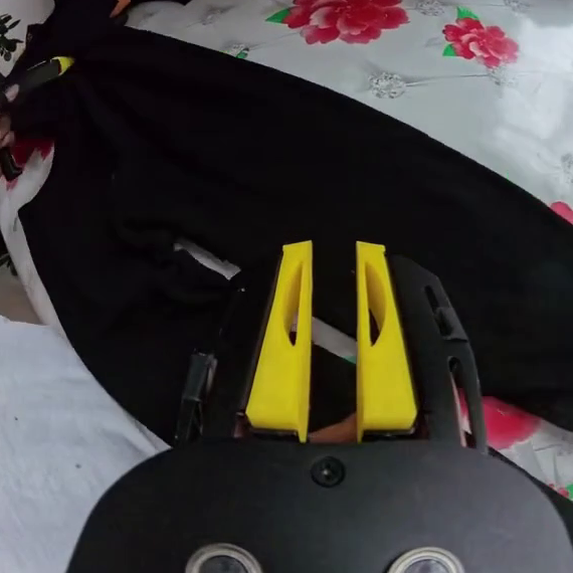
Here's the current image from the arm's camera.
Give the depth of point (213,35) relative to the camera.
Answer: I'd say 30.9 cm.
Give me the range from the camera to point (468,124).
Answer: Depth: 20.3 cm.
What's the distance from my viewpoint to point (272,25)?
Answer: Somewhere near 27.8 cm.
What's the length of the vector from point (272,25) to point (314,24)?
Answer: That's roughly 6.1 cm.
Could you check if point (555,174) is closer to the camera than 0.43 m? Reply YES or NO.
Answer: YES.
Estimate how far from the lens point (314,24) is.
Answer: Roughly 25.9 cm.
